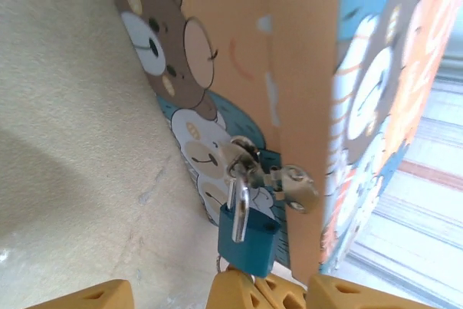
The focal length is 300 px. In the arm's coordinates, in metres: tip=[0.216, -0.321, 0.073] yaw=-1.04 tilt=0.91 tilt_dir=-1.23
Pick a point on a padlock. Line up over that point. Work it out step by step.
Padlock: pixel (247, 233)
Spot straight below the gripper: (110, 216)
Error right in the image ~ 0.027 m
Error up in the image ~ 0.000 m
Image right, in the arm's axes = (cos(yaw), sin(yaw)) = (cos(-1.04), sin(-1.04)) = (0.506, -0.862)
Image up, in the arm's axes = (-sin(yaw), cos(yaw)) = (0.862, 0.506)
Move = error right * image right + error up * image up = 0.027 * (0.506, -0.862) + 0.000 * (0.862, 0.506) = (0.014, -0.023) m
New position = tip + move = (0.216, -0.321) + (0.014, -0.023) = (0.230, -0.344) m
Distance to move = sqrt(0.014**2 + (-0.023)**2) = 0.027 m
Lined up before moving (within 0.02 m)? 0.027 >= 0.02, so no
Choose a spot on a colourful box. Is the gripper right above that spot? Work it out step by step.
Colourful box: pixel (323, 80)
Spot straight below the gripper: (110, 216)
Error right in the image ~ 0.016 m
Error up in the image ~ 0.065 m
Image right, in the arm's axes = (cos(yaw), sin(yaw)) = (cos(-1.04), sin(-1.04)) = (0.506, -0.862)
Image up, in the arm's axes = (-sin(yaw), cos(yaw)) = (0.862, 0.506)
Move = error right * image right + error up * image up = 0.016 * (0.506, -0.862) + 0.065 * (0.862, 0.506) = (0.064, 0.019) m
New position = tip + move = (0.216, -0.321) + (0.064, 0.019) = (0.280, -0.302) m
Distance to move = sqrt(0.064**2 + 0.019**2) = 0.067 m
Lined up (within 0.02 m)? 0.067 >= 0.02, so no
